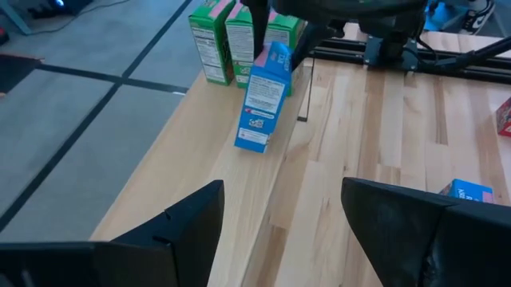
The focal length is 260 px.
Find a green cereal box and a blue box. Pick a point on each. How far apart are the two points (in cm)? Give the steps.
Green cereal box: at (284, 25), depth ~ 33.2 cm
Blue box: at (270, 72), depth ~ 26.9 cm
Difference in the image plane ~ 8.2 cm
Depth difference = 33.2 - 26.9 = 6.3 cm
Total distance = sqrt(difference in the image plane**2 + depth difference**2) = sqrt(8.2**2 + 6.3**2) = 10.3 cm
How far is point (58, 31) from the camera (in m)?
2.53
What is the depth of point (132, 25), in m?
2.49
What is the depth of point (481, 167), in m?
0.48
